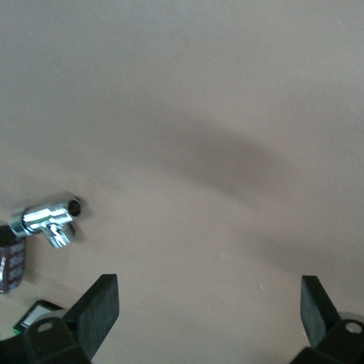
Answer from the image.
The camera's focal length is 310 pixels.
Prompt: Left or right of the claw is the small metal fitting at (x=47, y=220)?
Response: left

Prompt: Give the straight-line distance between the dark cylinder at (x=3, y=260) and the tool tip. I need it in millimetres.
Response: 217

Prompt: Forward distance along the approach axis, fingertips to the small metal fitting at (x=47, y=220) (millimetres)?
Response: 89

